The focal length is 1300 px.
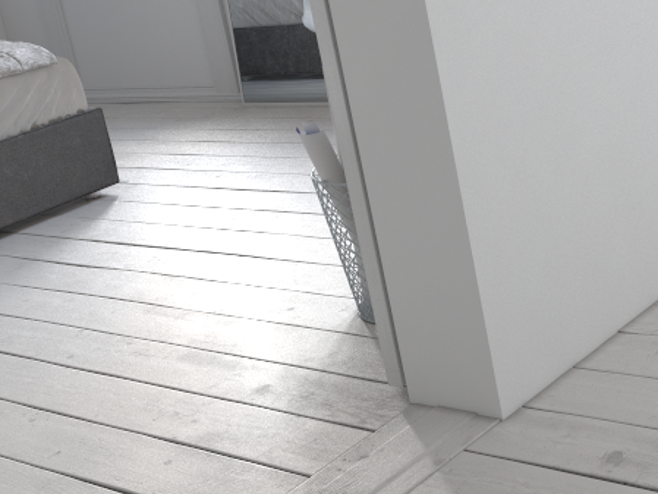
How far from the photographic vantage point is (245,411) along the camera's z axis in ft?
8.79

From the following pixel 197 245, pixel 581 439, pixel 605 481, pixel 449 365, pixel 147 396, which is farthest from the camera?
pixel 197 245

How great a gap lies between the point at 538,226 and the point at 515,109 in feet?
0.76

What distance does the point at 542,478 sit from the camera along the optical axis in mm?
2160

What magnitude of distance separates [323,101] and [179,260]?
1.92m

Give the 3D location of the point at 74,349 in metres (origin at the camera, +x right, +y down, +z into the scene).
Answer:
(-0.62, 0.24, 3.25)

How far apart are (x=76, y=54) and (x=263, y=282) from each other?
12.4ft

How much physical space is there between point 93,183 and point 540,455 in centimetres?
278

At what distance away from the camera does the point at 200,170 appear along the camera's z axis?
4844 mm

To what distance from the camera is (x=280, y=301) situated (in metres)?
3.27

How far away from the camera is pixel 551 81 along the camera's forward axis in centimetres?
244

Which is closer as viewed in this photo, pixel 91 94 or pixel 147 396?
pixel 147 396

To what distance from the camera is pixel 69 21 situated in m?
6.82

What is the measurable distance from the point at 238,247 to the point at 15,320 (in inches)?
25.2

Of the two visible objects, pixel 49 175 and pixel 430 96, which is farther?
pixel 49 175

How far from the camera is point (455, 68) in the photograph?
2230 millimetres

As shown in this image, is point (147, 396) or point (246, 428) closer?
point (246, 428)

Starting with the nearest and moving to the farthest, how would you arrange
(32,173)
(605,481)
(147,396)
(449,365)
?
(605,481) < (449,365) < (147,396) < (32,173)

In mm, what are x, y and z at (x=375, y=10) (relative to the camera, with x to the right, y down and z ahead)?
(81, -412, 2246)

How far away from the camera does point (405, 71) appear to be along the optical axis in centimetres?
225

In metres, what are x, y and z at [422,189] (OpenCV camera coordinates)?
(0.17, -0.10, 2.32)

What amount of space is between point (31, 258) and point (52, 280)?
0.31 metres

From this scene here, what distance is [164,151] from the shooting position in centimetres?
529
